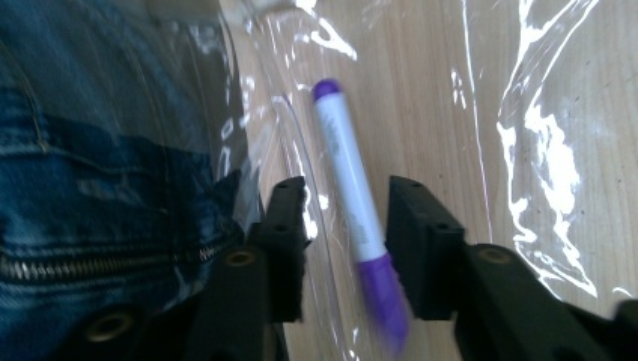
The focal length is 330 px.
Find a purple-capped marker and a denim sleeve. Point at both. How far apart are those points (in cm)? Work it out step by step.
Purple-capped marker: at (379, 282), depth ~ 16.7 cm
Denim sleeve: at (118, 224), depth ~ 16.4 cm
Offset across the image ~ 13.6 cm
Depth offset = 16.7 - 16.4 = 0.3 cm
Straight-line distance = sqrt(offset across the image**2 + depth offset**2) = sqrt(13.6**2 + 0.3**2) = 13.6 cm
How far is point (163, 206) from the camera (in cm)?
19.6
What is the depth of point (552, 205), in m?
0.162
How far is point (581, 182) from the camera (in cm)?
15.9
